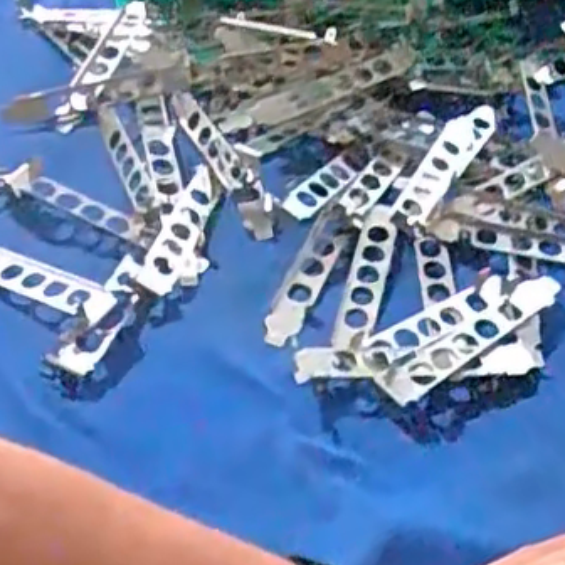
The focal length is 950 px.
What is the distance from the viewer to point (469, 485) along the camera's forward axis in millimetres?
417

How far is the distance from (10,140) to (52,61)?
0.257ft

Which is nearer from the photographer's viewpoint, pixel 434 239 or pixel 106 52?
pixel 434 239

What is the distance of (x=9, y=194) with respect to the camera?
0.54 m

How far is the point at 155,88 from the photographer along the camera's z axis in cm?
62.2

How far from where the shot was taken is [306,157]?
56.8 cm

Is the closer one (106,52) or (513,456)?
(513,456)

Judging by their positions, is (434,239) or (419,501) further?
(434,239)

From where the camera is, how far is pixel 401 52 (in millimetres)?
616

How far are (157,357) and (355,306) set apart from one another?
0.10 meters

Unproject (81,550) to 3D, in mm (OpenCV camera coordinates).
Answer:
(-52, 69, 259)

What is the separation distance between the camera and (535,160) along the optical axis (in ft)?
1.81

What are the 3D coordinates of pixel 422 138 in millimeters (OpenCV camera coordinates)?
(87, -88, 576)

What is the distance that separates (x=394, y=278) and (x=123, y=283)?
5.62 inches

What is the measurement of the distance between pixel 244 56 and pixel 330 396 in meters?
0.27

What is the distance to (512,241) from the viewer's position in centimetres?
52.1

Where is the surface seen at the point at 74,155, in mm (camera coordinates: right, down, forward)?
(-131, -81, 601)

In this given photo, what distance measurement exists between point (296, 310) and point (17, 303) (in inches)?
5.58

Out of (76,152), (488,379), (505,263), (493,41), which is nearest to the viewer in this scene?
(488,379)

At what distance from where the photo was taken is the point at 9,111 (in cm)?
60.2

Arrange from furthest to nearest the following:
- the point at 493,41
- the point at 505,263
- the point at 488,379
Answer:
the point at 493,41 → the point at 505,263 → the point at 488,379

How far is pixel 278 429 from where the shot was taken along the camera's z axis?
43.7cm

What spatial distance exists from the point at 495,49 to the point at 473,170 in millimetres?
140
